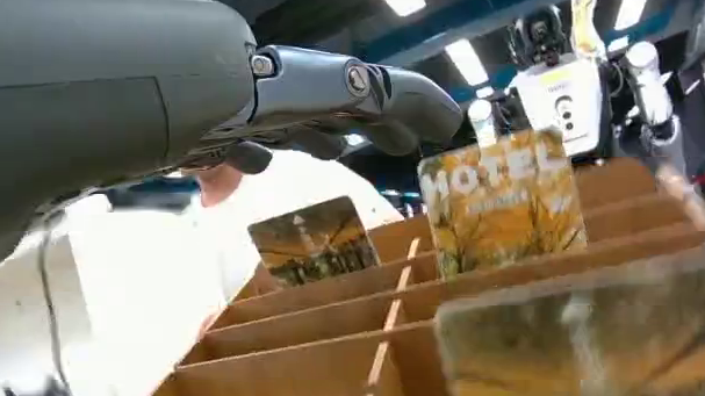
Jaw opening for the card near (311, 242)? 32mm
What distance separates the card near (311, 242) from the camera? 218mm
